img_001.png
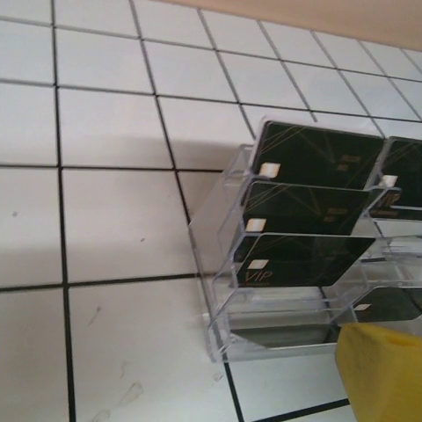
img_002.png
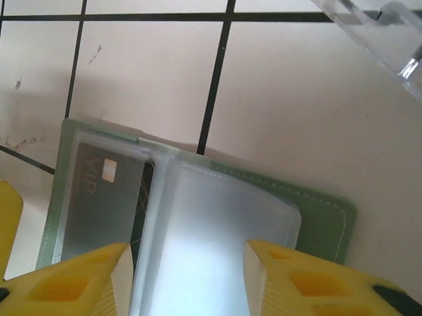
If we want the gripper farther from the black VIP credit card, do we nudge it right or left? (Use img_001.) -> Left
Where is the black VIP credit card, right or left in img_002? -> Left
